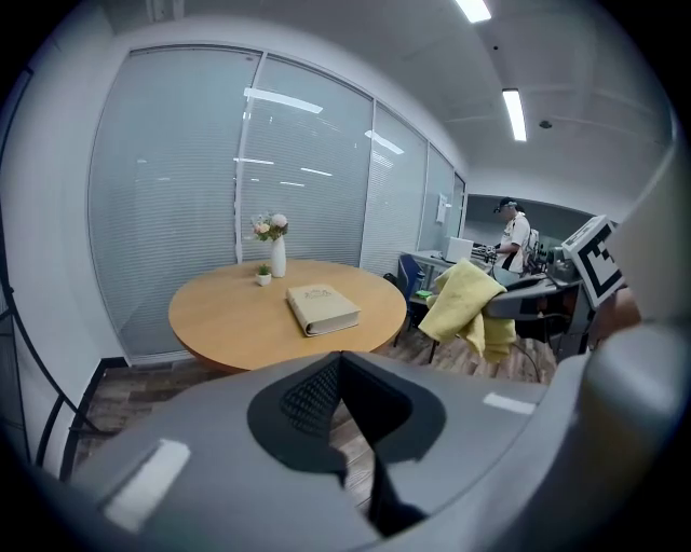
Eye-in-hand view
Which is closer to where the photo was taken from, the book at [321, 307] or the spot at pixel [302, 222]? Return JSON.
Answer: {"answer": "book at [321, 307]"}
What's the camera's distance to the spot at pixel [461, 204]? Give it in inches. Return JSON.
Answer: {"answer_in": 122.5}
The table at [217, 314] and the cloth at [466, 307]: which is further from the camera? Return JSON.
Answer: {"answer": "table"}
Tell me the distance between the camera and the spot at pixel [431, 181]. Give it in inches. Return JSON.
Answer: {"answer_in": 80.1}
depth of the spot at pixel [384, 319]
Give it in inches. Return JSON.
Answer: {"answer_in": 18.9}
